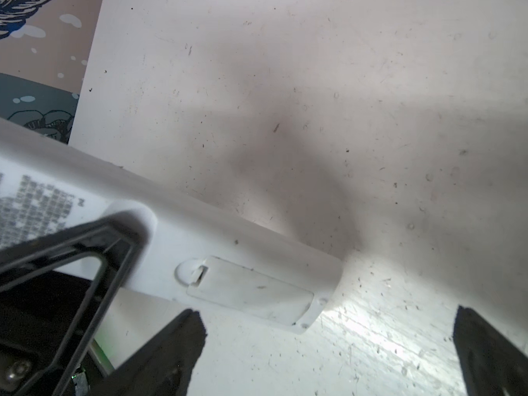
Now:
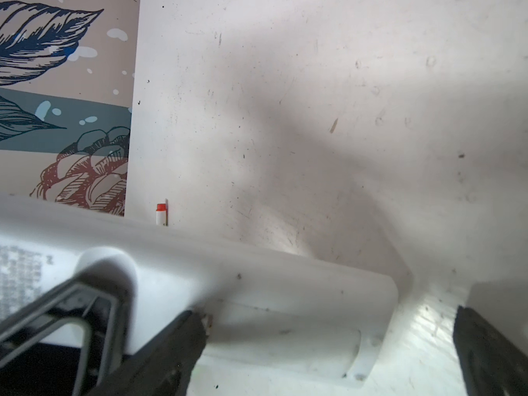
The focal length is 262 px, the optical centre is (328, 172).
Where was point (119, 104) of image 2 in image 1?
[63, 88]
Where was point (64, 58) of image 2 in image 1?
[6, 33]
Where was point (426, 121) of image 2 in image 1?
[331, 129]
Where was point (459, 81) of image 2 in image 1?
[349, 108]
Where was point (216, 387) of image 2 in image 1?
hidden
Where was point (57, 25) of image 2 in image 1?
[4, 0]
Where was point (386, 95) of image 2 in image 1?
[310, 111]
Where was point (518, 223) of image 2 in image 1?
[370, 187]
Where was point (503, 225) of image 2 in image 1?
[364, 189]
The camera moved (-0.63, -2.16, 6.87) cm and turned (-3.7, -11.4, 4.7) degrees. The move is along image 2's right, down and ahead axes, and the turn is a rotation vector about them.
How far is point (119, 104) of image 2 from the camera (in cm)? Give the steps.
In image 1: (63, 88)
Lens distortion: small
With the camera's turn undone = (63, 88) rotated by (3.7, 11.4, -4.7) degrees = (143, 101)
Disparity in x = 143 - 119 = 24 px
Pixels from centre = 143 - 328 = -185 px
Depth = (focal length · move right - pixels from centre · move ahead) / disparity = (262 · (-0.63) - (-185) · 6.87) / 24 = (-165.06 - (-1270.95)) / 24 = 1105.89 / 24 = 46.1 cm
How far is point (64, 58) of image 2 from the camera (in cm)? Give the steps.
In image 1: (6, 33)
Lens distortion: small, but non-square pixels can throw off triangulation
Depth ≈ 40.8 cm
